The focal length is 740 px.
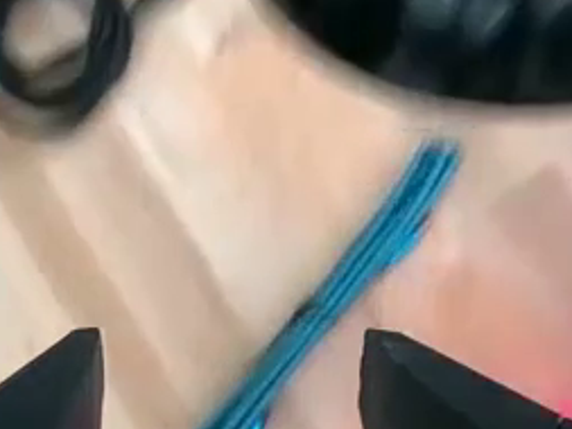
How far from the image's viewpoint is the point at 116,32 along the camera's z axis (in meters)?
0.326

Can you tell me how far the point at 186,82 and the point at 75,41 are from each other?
2.44 inches

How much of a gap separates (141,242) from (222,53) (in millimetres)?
93

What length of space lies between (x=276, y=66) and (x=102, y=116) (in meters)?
0.085

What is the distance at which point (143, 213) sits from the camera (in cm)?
33.2

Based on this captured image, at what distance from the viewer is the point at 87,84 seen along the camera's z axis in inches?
12.97

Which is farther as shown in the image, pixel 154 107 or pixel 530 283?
pixel 154 107

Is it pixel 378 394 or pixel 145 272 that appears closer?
pixel 378 394

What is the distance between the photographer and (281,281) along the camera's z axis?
1.038 feet

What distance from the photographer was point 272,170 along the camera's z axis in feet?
1.054

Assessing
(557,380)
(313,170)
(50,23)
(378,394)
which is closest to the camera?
(378,394)

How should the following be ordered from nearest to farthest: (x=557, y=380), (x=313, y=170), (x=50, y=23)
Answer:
(x=557, y=380)
(x=313, y=170)
(x=50, y=23)

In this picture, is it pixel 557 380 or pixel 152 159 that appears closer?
pixel 557 380

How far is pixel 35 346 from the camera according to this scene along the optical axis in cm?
33.9

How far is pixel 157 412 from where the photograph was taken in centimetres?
32.3

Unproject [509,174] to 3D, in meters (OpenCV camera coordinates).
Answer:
(0.085, -0.015, 0.301)

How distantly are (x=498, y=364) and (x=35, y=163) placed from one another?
0.738ft

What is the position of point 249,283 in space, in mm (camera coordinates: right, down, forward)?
(-16, 30, 319)

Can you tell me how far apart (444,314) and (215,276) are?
3.76 inches

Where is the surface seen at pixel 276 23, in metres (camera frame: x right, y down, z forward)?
(-0.005, -0.083, 0.327)

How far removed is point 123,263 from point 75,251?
1.00 inches

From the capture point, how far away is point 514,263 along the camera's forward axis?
0.297 meters

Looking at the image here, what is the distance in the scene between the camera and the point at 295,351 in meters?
0.296
